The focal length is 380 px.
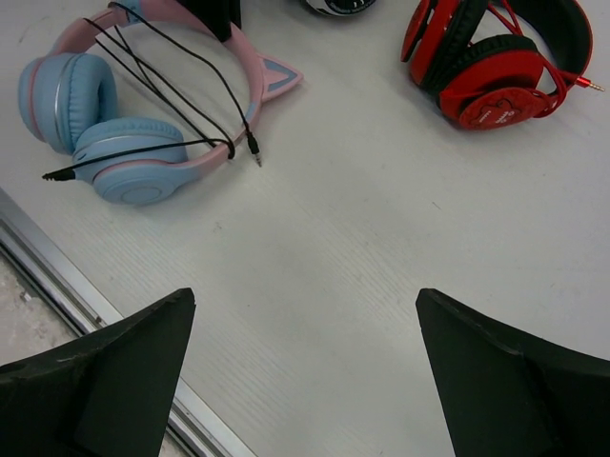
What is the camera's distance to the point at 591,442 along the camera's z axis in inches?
2.39

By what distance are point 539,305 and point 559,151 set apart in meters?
0.15

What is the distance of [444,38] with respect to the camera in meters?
0.31

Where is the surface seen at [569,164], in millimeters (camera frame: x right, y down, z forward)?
(254, -66, 363)

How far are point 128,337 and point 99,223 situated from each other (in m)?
0.30

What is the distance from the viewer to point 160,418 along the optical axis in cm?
11.3

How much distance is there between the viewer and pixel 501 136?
36.8cm

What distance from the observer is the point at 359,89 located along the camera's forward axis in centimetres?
37.8

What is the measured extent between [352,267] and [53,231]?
10.94 inches

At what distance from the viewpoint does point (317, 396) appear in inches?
12.47

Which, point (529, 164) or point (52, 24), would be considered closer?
point (529, 164)

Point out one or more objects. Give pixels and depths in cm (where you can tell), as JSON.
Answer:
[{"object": "metal rail", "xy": [57, 276], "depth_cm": 33.6}, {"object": "thin black cable", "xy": [164, 79]}]

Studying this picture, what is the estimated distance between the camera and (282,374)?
0.32m

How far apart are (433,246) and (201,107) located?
0.26 m

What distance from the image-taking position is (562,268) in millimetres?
341

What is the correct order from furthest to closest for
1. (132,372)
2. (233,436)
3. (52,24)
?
(52,24)
(233,436)
(132,372)

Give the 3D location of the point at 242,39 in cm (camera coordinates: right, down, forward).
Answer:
(-6.5, -18.6, 36.0)

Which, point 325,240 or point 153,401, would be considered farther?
point 325,240
